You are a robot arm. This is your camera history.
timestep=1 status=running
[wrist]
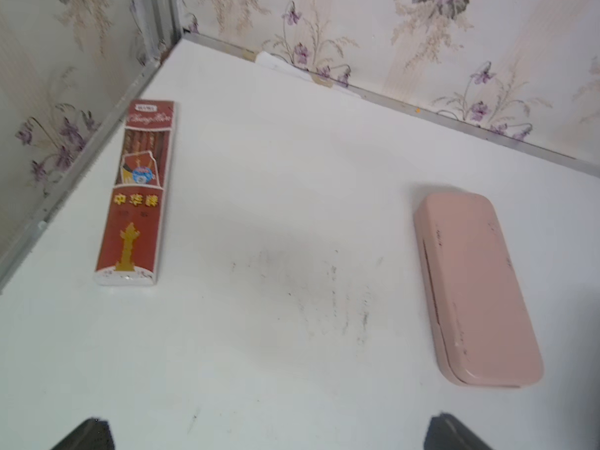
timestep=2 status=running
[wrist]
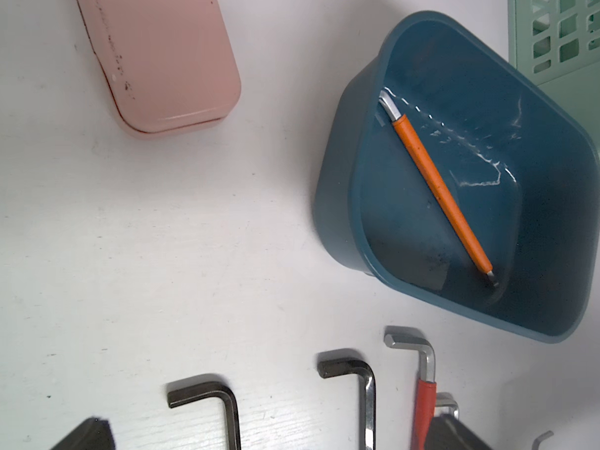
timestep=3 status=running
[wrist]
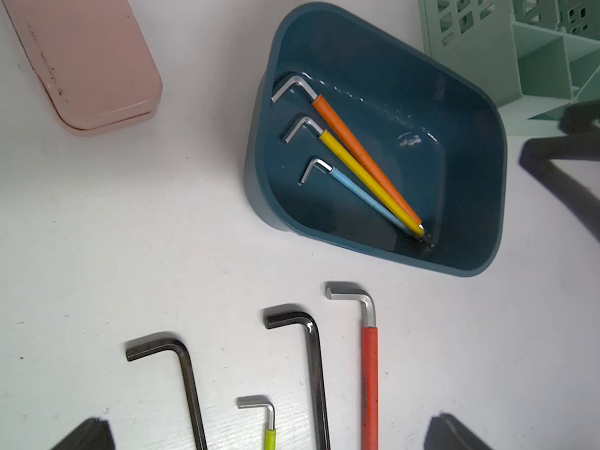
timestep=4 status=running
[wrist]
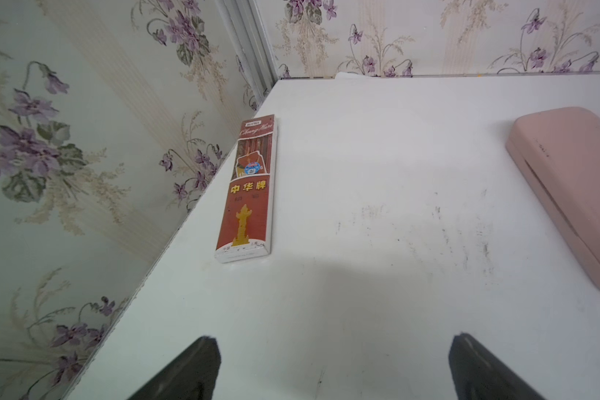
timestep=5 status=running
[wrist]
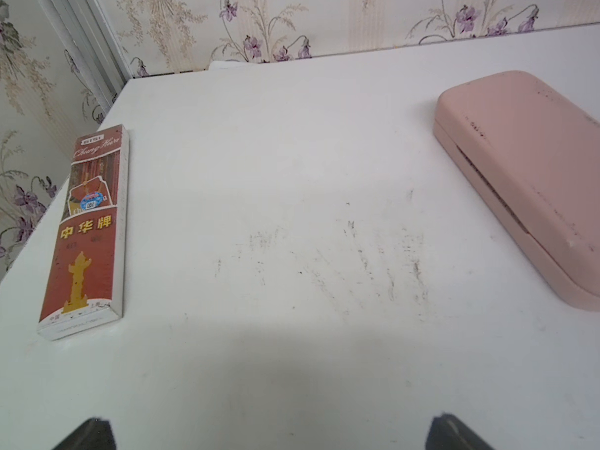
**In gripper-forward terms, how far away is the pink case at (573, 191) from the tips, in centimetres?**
10.6 centimeters from the fingertips.

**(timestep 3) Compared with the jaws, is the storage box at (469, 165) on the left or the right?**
Right, judging by the image.

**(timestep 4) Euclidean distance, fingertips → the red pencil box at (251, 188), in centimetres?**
About 19.9 centimeters.

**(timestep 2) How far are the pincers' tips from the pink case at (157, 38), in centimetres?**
Estimated at 18.3 centimeters.

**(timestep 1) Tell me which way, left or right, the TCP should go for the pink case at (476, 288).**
Right!

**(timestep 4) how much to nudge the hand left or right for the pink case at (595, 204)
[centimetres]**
18.8 centimeters right, roughly.

